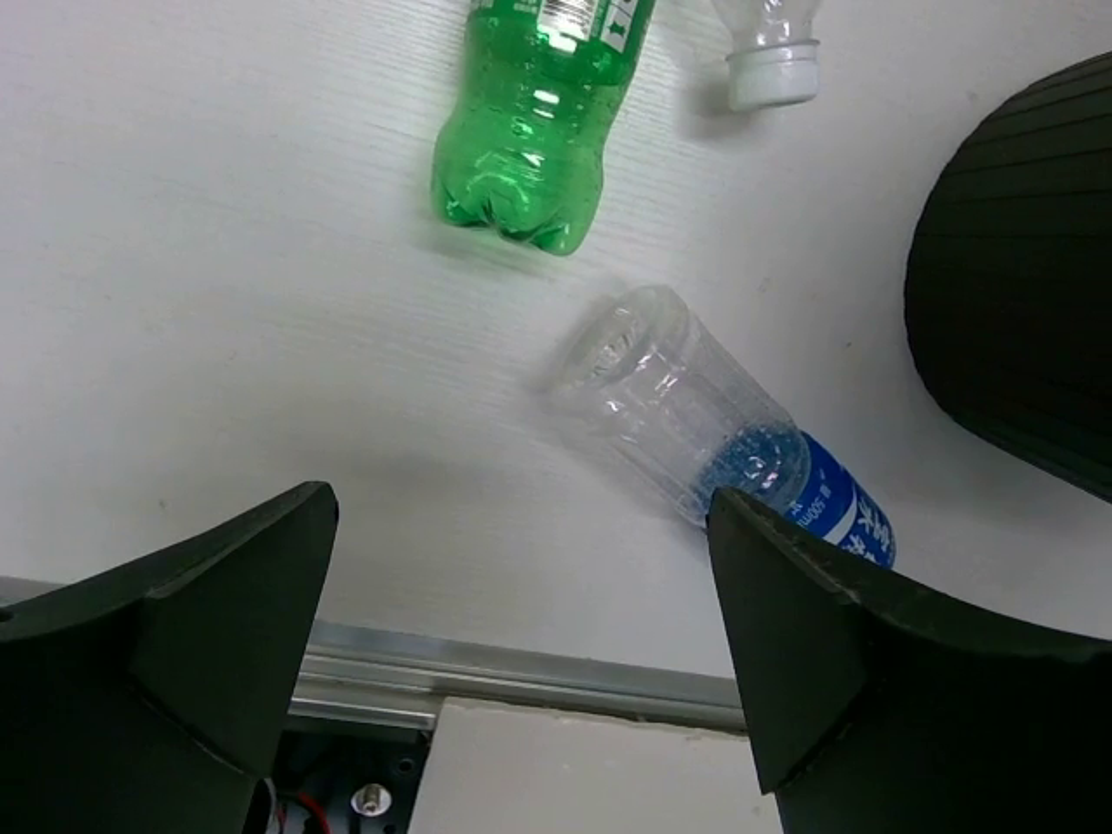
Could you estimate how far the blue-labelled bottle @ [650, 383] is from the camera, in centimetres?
28.2

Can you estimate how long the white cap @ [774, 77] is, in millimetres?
31

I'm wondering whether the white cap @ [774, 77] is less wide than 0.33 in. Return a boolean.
false

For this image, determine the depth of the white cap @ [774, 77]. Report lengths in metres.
0.242

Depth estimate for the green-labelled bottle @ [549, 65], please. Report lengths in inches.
8.5

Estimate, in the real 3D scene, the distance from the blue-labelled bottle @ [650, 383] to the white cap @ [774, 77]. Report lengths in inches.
4.8

